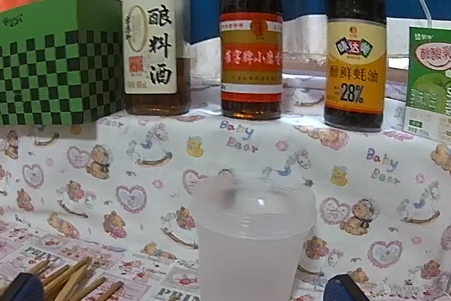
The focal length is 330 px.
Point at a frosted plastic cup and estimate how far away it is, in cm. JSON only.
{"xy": [254, 226], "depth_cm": 21.0}
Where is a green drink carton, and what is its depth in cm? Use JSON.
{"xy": [440, 54], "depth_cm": 22.3}
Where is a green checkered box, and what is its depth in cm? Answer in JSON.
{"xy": [47, 59], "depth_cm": 29.5}
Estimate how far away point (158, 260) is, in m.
0.35
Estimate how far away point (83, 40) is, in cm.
28.7
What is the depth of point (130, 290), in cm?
29.5
